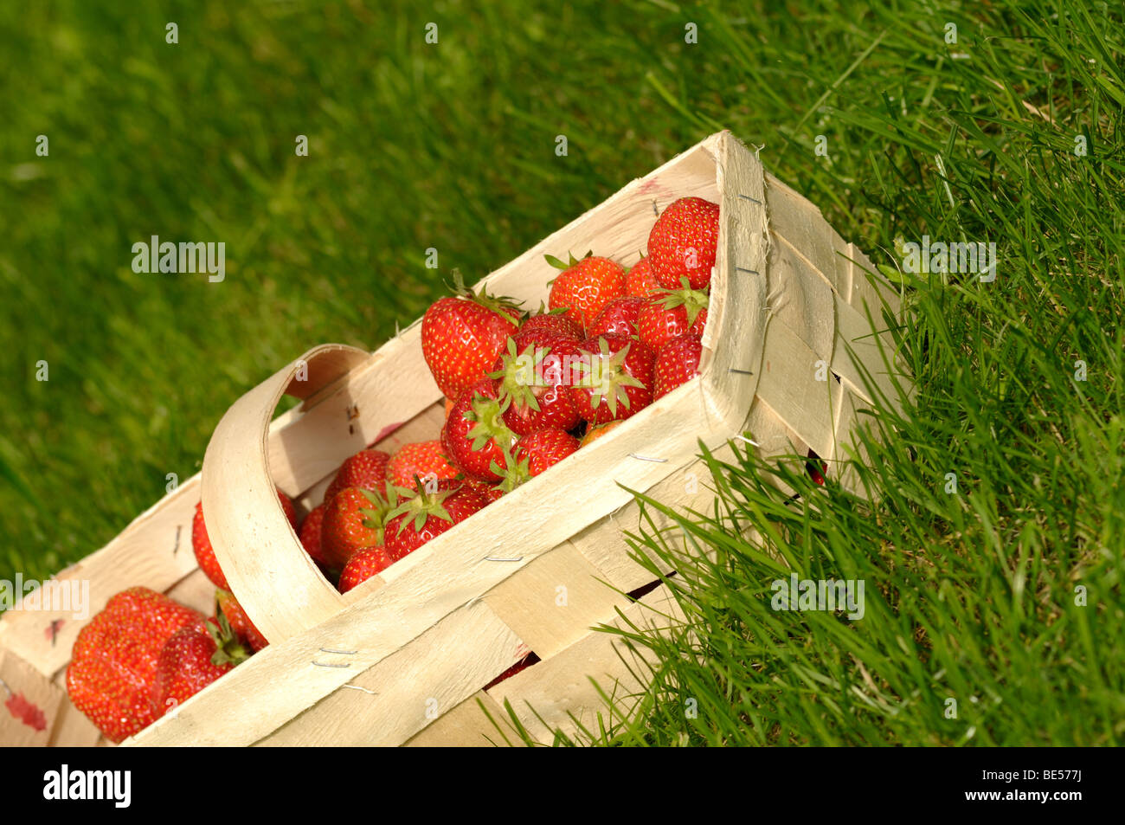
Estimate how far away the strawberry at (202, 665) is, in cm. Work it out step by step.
Edges: (154, 707), (245, 644)
Actual size: about 21.8 cm
Size in pixels = sqrt((245 - 154)^2 + (707 - 644)^2) = 111 px
Focal length: about 1070 px
Depth = focal length * actual size / size in pixels = 1070 * 21.8 / 111 = 210.1 cm
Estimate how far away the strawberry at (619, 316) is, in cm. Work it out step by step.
Edges: (587, 330), (637, 330)
Actual size: about 9.5 cm
Size in pixels = 637 - 587 = 50 px
Depth = focal length * actual size / size in pixels = 1070 * 9.5 / 50 = 203.3 cm
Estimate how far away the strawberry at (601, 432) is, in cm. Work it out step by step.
Edges: (580, 446), (622, 420)
Actual size: about 8.7 cm
Size in pixels = sqrt((622 - 580)^2 + (446 - 420)^2) = 49 px
Depth = focal length * actual size / size in pixels = 1070 * 8.7 / 49 = 190.0 cm
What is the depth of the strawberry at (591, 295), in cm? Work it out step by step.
Edges: (606, 257), (575, 320)
Actual size: about 14.2 cm
Size in pixels = sqrt((606 - 575)^2 + (320 - 257)^2) = 70 px
Depth = focal length * actual size / size in pixels = 1070 * 14.2 / 70 = 217.1 cm
